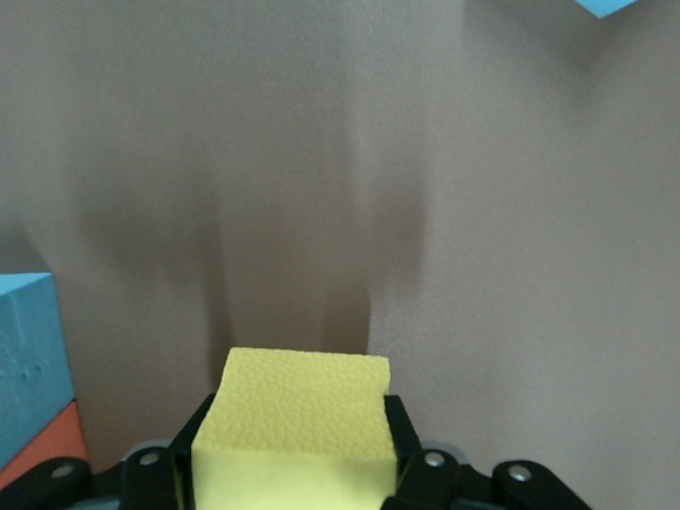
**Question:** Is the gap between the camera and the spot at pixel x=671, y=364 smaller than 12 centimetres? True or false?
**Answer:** false

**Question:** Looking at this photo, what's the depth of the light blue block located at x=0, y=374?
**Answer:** Roughly 16.0 centimetres from the viewpoint.

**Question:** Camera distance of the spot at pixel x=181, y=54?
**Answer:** About 17.5 centimetres from the camera.

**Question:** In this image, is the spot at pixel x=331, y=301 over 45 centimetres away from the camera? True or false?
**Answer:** false

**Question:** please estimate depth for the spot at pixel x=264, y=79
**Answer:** Estimated at 17.8 centimetres.

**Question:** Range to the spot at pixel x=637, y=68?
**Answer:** About 18.0 centimetres from the camera.

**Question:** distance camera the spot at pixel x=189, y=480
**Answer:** Depth: 11.9 centimetres.

